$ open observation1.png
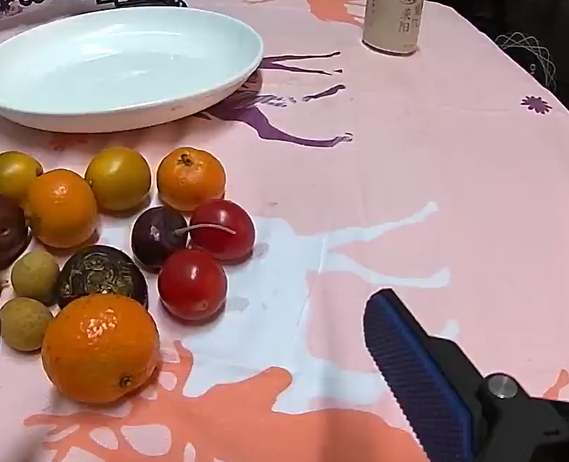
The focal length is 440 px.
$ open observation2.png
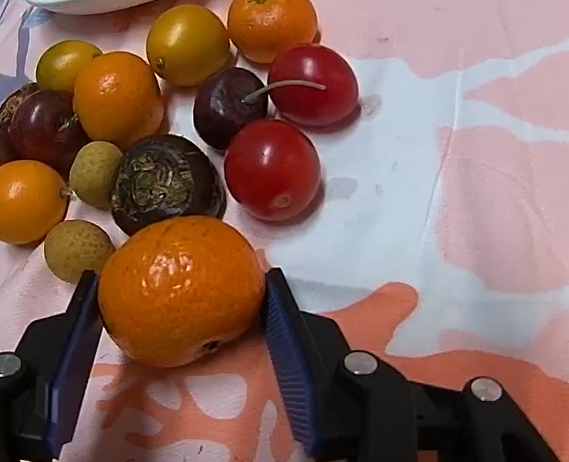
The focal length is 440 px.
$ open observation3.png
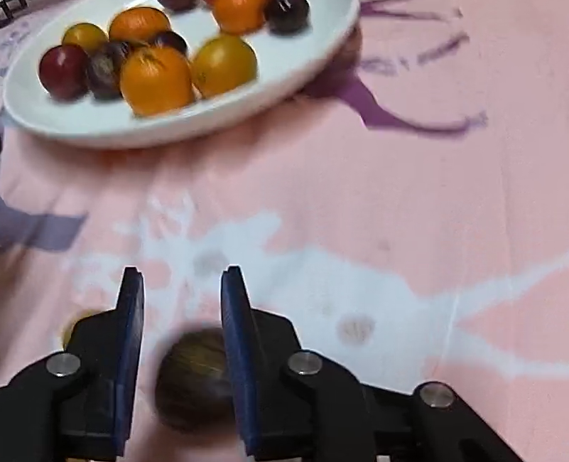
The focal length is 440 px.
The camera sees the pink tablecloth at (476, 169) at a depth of 19 cm.
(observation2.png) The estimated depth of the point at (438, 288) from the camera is 12 cm.
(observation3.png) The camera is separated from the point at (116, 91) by 25 cm.
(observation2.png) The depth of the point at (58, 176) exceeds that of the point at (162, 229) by 6 cm.
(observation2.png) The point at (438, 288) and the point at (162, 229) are 8 cm apart.
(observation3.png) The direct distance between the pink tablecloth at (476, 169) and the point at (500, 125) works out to 4 cm.
